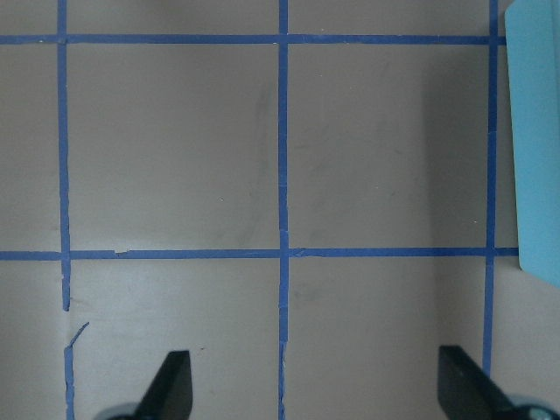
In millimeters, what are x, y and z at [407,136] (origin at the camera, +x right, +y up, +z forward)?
(141, 83, 459)

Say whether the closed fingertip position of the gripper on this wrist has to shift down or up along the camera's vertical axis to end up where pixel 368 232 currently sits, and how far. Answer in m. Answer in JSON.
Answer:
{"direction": "up", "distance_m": 0.032}

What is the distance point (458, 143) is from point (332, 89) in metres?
0.156

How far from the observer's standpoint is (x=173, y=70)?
1.472 ft

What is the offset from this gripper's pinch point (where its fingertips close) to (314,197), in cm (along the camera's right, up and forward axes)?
(2.5, 7.2, 30.1)

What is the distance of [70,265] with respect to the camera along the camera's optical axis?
0.460 meters

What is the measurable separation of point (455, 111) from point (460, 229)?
0.441 ft

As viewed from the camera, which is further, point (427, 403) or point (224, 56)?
point (427, 403)

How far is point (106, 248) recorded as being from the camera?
46.0 cm

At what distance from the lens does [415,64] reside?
45.4cm

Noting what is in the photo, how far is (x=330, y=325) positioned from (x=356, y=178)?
0.171 m

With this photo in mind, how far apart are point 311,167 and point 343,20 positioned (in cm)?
16.6

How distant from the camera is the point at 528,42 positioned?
41.4cm

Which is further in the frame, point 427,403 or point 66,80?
point 427,403

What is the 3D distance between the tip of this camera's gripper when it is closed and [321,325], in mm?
322

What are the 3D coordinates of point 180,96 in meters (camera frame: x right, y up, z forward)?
(-0.112, 0.126, 0.451)

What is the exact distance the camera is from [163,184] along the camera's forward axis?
45.6cm

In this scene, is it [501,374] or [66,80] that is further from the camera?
[501,374]

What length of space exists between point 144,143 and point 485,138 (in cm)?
38.3

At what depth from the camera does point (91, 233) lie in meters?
0.458

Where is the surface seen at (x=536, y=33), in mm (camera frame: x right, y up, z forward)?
(251, 174, 398)

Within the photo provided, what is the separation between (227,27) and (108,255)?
0.939 ft

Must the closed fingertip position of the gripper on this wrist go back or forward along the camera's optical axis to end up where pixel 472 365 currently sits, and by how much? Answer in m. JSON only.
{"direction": "back", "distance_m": 0.033}

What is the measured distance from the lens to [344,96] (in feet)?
1.492

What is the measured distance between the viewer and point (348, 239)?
1.526ft
